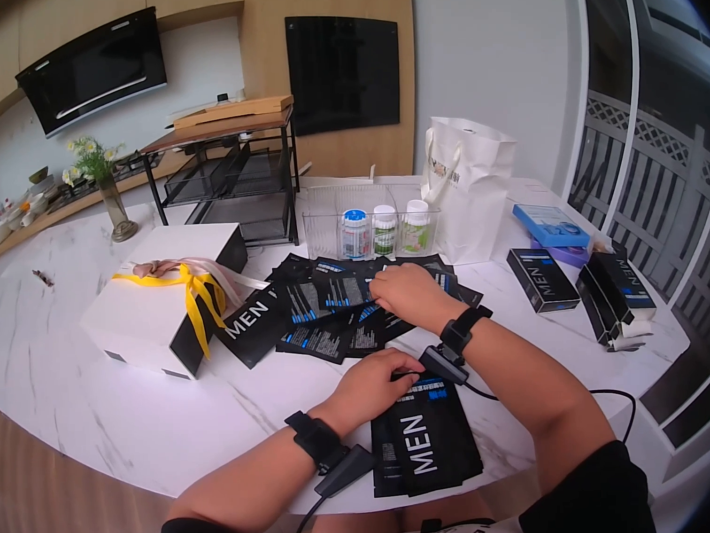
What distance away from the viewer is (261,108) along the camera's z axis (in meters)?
0.544

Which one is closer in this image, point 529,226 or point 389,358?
point 389,358

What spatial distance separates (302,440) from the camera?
0.240m

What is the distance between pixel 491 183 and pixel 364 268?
0.282 meters

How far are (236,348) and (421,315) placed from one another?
269 millimetres

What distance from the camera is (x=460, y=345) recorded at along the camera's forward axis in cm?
31.3

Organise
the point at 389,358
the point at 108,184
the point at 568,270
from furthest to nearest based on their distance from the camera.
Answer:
the point at 108,184, the point at 568,270, the point at 389,358

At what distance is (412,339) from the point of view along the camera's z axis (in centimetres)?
42.1

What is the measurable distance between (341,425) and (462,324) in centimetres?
17.5

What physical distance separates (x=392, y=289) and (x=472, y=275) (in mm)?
241

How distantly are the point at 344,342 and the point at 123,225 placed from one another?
0.743 m

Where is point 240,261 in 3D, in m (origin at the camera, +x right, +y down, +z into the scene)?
(-0.223, -0.009, 0.534)

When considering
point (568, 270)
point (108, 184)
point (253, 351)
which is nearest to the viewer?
point (253, 351)

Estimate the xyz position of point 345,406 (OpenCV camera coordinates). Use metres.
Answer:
(-0.008, 0.146, 0.277)

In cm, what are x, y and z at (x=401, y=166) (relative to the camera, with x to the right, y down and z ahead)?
(24.9, -51.5, 142.8)

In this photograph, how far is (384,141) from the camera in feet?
4.924

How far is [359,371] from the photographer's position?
32.4 centimetres

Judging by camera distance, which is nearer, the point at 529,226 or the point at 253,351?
the point at 253,351

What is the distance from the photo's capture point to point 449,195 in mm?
510

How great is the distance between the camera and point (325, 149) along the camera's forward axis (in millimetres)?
1466

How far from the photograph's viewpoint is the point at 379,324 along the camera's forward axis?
0.438 meters

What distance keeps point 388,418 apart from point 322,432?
9.5 cm

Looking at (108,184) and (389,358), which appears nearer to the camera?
(389,358)
